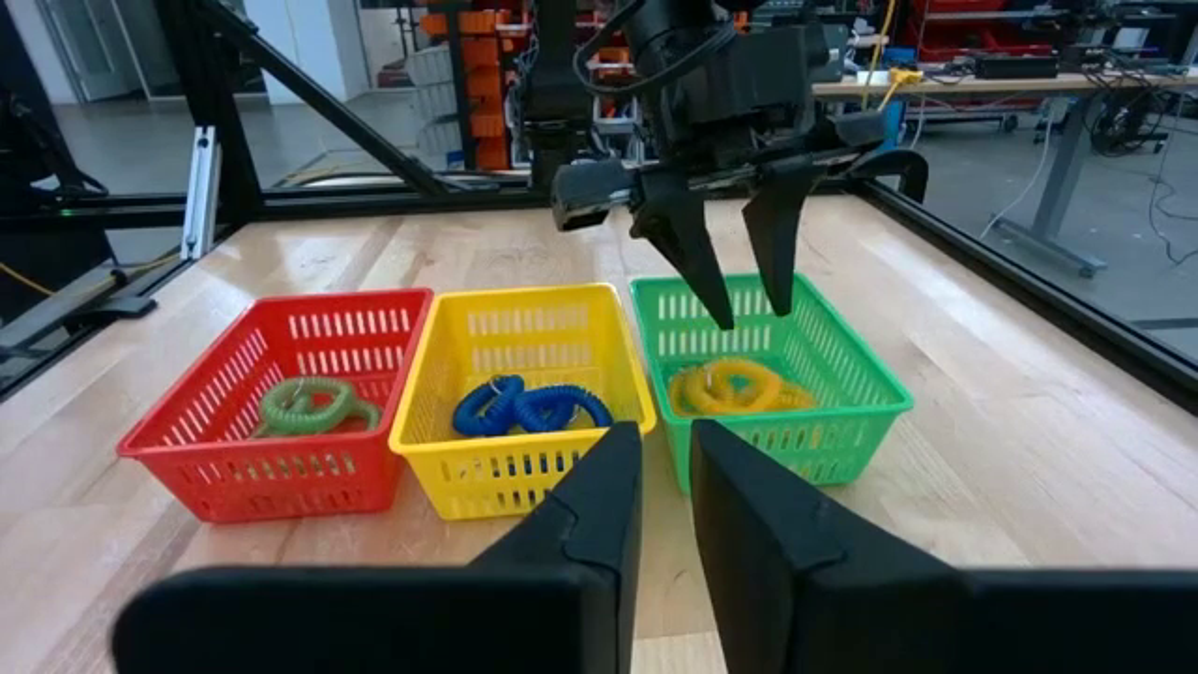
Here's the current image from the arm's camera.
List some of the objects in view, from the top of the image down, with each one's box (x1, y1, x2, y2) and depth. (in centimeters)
- wooden desk: [812, 67, 1198, 99]; 213.0 cm
- wooden desk: [0, 197, 1198, 674]; 31.9 cm
- green plastic basket: [631, 273, 913, 494]; 29.7 cm
- yellow plastic basket: [389, 285, 657, 520]; 38.2 cm
- red plastic basket: [118, 288, 432, 522]; 28.9 cm
- yellow coiled cable: [668, 358, 816, 416]; 32.5 cm
- blue coiled cable: [453, 376, 614, 436]; 31.9 cm
- green coiled cable: [253, 376, 382, 438]; 33.4 cm

